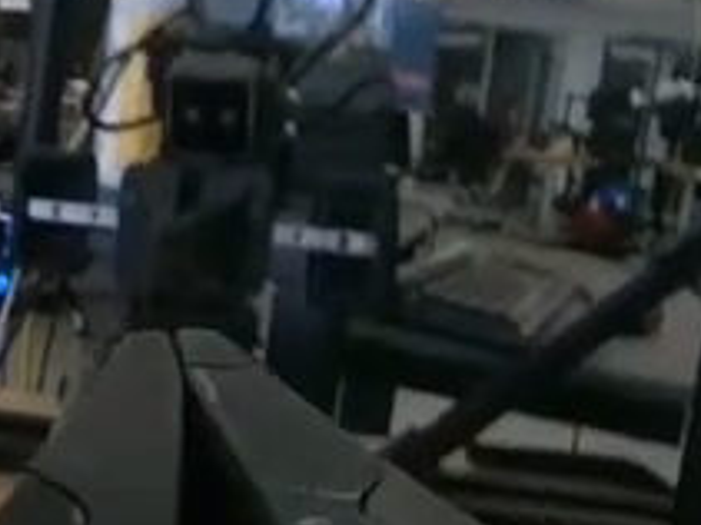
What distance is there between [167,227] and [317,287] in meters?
0.097

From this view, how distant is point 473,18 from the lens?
5441mm

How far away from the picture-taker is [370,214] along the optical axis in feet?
1.773

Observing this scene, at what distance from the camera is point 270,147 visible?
0.560 meters

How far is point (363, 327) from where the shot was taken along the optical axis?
109.6 cm

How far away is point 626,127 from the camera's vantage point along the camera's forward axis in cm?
552.1

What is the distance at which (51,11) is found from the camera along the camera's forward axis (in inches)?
45.01

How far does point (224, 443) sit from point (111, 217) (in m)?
0.463

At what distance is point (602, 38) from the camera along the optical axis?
5.542m

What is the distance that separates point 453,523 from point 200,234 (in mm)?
419

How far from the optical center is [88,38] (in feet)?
3.834

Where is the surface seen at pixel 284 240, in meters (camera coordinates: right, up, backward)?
(-0.034, 0.011, -0.534)

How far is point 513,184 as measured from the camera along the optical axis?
5.422 metres

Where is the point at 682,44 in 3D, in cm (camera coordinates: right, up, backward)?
(153.3, 105.4, -562.2)

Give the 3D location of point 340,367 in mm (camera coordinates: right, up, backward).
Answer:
(-15, -103, -1115)
